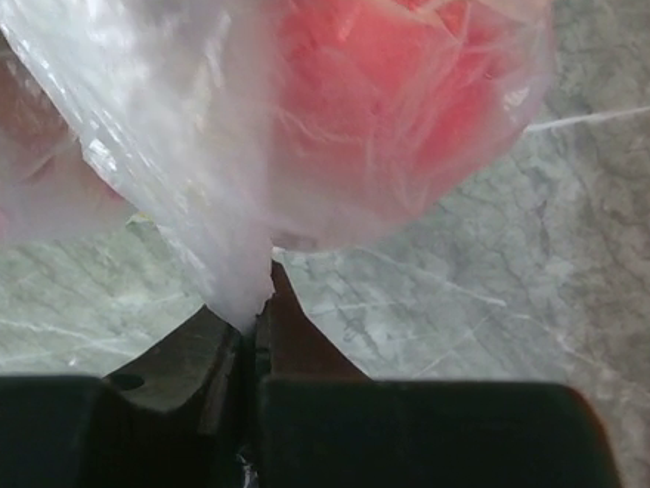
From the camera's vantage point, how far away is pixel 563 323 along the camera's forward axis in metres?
0.28

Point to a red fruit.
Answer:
[386, 87]

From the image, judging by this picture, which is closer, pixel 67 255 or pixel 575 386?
pixel 67 255

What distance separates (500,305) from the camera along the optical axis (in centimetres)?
27.8

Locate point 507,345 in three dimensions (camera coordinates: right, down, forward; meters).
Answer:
(0.087, 0.048, 0.289)

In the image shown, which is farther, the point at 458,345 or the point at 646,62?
the point at 458,345

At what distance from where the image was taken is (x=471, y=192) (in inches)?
9.77

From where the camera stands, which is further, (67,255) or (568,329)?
(568,329)

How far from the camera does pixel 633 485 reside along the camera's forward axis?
0.34 metres

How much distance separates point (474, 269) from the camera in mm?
267

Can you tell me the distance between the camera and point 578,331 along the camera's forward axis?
28.8 cm

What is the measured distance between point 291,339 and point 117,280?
0.609ft

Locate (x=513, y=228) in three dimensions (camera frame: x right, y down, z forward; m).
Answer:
(0.081, -0.007, 0.258)

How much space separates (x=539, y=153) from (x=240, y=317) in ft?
0.58

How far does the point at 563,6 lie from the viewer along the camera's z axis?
0.21 meters

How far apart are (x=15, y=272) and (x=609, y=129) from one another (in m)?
0.26

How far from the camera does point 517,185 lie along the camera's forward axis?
248mm

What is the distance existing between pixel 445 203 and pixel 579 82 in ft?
0.23
